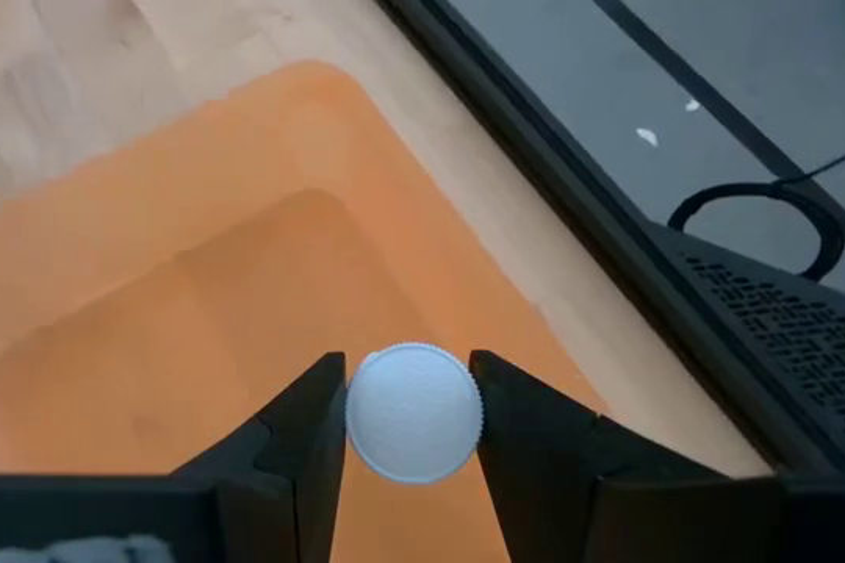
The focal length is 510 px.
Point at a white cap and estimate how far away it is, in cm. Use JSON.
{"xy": [413, 401], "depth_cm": 9.1}
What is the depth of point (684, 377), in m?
0.207
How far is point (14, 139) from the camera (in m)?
0.239
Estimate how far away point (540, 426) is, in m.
0.072
